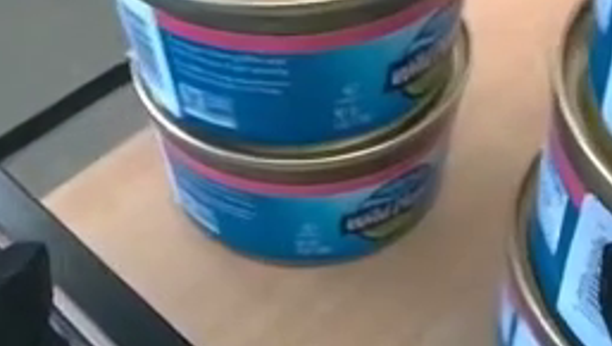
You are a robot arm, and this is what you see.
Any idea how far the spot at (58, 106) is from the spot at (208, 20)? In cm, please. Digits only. 170.6
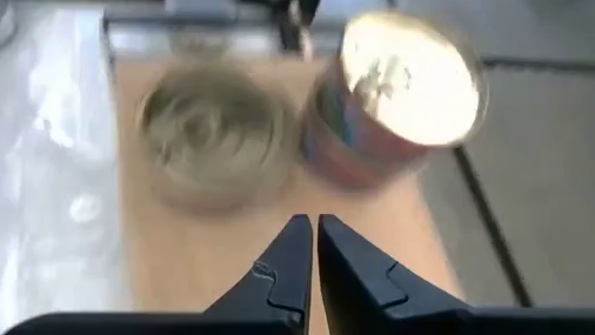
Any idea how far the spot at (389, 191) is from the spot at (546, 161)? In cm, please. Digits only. 201.3
